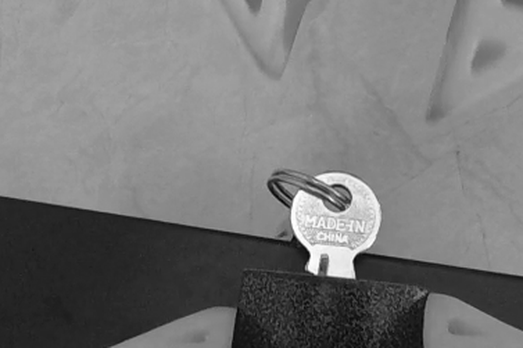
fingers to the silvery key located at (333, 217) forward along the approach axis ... 1.4 cm
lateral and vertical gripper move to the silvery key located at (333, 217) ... right: 0.2 cm and up: 1.5 cm
